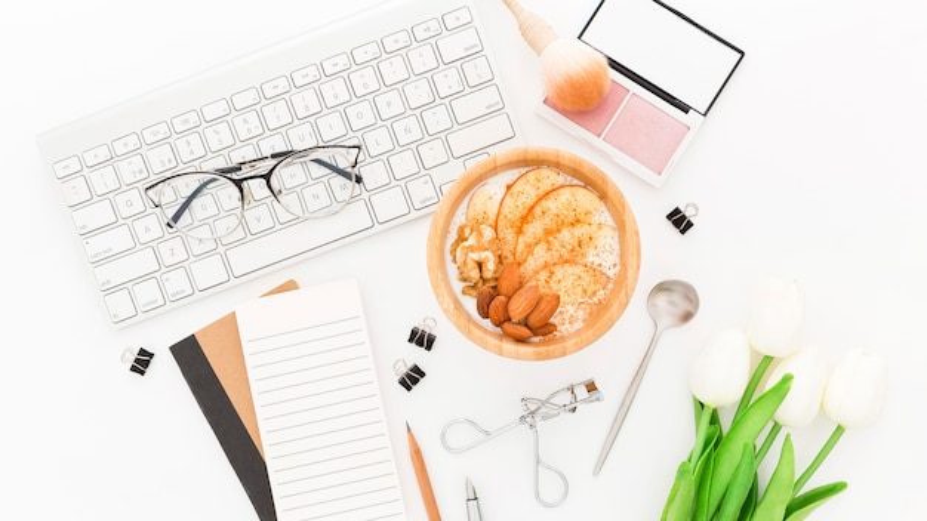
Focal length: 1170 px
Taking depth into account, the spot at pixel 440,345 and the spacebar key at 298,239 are 11.6 centimeters apart.
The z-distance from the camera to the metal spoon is 76.4 centimeters.
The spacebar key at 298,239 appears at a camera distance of 76.5 centimeters.
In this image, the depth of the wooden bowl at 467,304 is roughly 72.1 centimeters.
